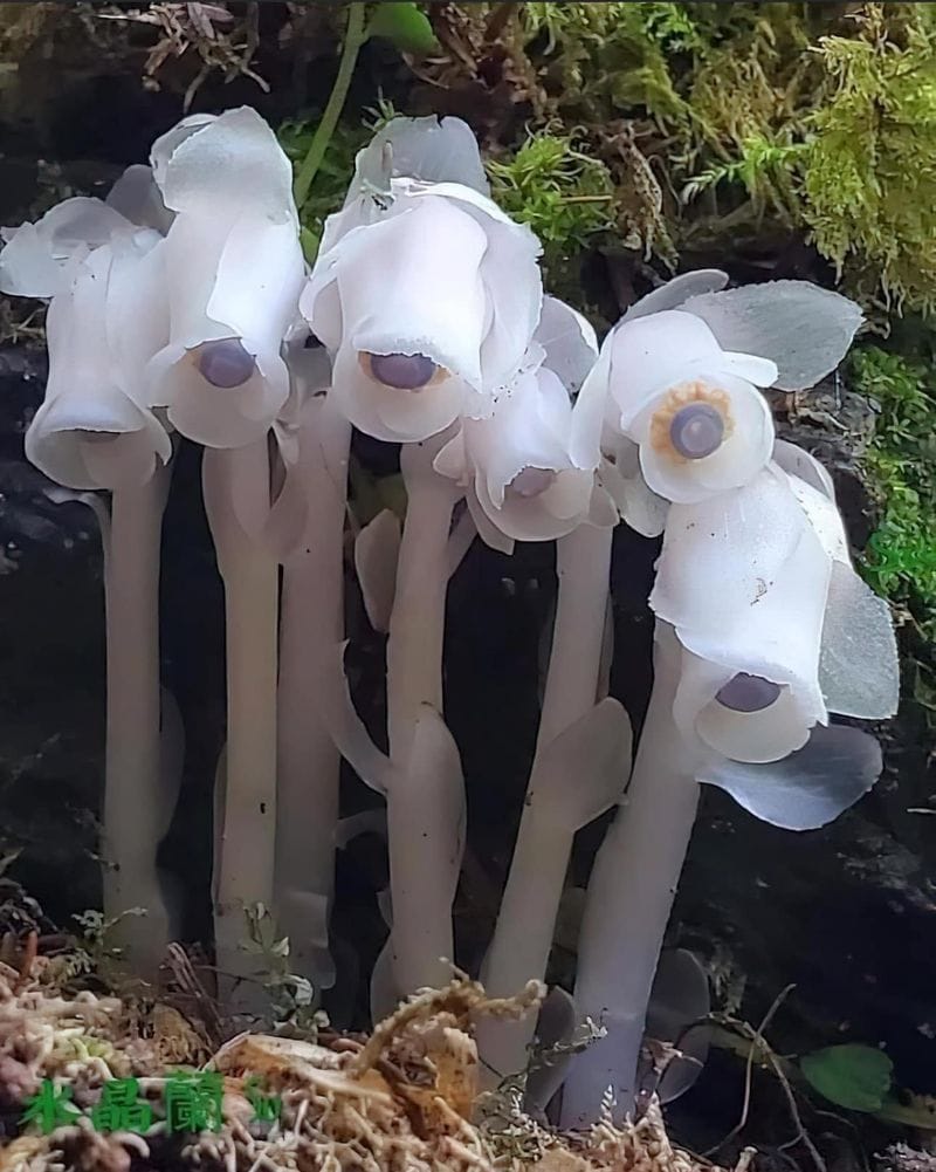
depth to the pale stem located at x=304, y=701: 19 centimeters.
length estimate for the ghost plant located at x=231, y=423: 8 centimeters.
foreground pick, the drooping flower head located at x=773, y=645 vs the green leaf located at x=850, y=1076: The drooping flower head.
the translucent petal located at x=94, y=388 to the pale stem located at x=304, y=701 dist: 4 centimeters.
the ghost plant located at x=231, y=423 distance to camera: 17 centimeters.
